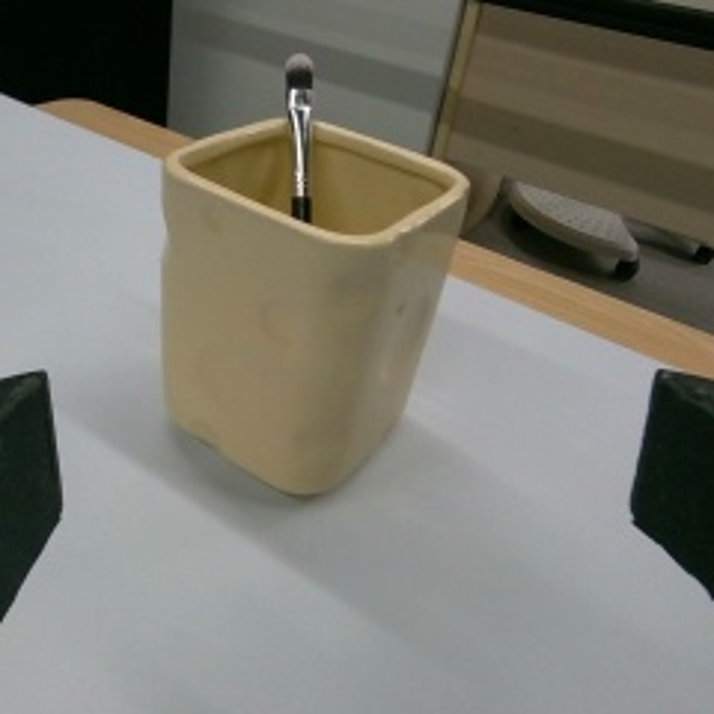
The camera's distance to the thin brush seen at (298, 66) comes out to twenty-four centimetres.
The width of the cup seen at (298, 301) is nine centimetres.
